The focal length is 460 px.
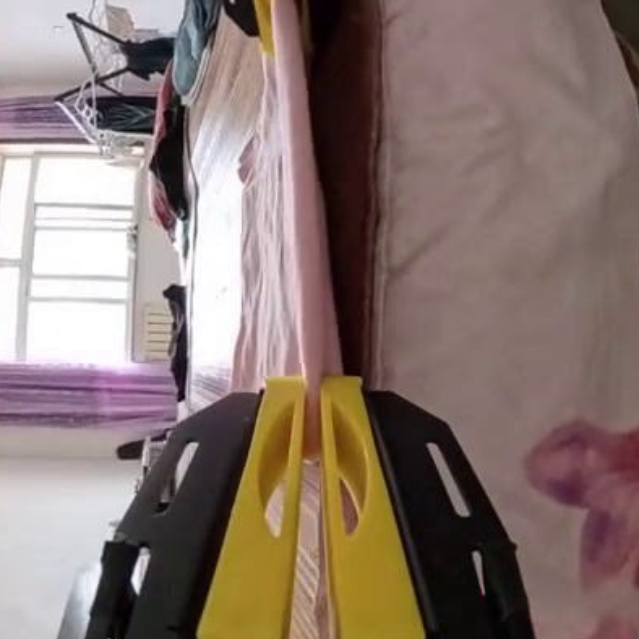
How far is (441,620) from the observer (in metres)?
0.060

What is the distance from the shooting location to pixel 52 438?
4.463m

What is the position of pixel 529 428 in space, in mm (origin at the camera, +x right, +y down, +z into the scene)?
(145, 72, 290)

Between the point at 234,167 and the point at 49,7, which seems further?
the point at 49,7

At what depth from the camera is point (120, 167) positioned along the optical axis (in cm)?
503.6

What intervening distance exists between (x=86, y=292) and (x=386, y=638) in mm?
5568

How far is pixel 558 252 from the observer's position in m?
0.293

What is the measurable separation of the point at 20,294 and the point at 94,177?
1.618 meters

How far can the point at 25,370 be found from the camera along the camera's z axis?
14.344ft

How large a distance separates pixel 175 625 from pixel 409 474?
2.11 inches

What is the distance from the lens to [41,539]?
274.2cm

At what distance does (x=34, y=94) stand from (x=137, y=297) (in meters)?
2.827

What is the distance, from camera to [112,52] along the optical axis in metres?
3.397

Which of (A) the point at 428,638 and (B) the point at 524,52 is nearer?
(A) the point at 428,638

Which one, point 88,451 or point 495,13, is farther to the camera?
point 88,451

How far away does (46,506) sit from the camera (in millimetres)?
3304

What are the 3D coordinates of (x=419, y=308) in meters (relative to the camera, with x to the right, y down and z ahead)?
(0.070, -0.008, 0.319)

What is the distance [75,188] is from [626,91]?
5727 mm

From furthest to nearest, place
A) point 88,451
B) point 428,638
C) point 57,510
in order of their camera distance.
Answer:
1. point 88,451
2. point 57,510
3. point 428,638

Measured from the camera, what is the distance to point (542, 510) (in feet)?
0.925

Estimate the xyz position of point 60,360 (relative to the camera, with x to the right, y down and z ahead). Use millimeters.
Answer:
(-2967, 409, 4743)

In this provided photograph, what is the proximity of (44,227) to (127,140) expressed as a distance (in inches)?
62.18

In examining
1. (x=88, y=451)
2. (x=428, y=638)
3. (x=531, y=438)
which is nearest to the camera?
(x=428, y=638)
